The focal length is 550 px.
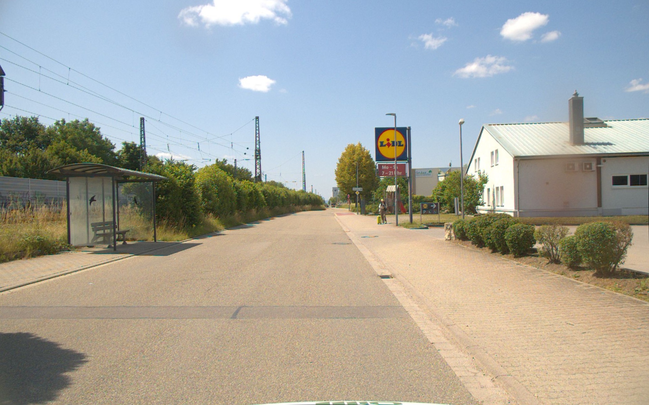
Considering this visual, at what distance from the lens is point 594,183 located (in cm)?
3575

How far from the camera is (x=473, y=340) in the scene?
6288 mm

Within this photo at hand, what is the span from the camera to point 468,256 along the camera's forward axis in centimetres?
1490

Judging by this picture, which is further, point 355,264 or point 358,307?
point 355,264

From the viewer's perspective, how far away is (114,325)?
727cm

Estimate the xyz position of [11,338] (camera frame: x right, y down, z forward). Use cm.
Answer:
(-376, 157, 645)

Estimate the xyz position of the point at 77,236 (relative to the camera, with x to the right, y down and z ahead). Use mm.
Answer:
(-7915, 1109, 17148)

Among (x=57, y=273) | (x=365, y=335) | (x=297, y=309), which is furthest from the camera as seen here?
(x=57, y=273)

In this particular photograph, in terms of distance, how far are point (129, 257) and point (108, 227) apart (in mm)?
5286

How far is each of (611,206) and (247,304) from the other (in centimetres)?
3337

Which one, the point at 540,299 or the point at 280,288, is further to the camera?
the point at 280,288

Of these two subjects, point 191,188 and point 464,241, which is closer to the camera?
point 464,241

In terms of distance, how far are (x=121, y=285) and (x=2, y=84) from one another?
20.2m

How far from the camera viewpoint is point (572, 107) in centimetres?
3788

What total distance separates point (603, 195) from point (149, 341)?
3557 cm

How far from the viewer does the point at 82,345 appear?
619 centimetres

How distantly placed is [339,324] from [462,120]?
28.0m

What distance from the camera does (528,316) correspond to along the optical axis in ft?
24.2

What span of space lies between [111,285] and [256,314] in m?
4.39

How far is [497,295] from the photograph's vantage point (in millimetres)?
9011

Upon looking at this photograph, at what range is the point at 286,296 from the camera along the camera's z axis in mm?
9437

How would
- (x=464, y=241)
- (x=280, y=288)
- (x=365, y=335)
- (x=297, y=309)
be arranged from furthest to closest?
(x=464, y=241) > (x=280, y=288) > (x=297, y=309) > (x=365, y=335)

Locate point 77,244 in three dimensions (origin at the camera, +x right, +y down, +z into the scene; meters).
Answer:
(-7.92, 1.37, 17.15)
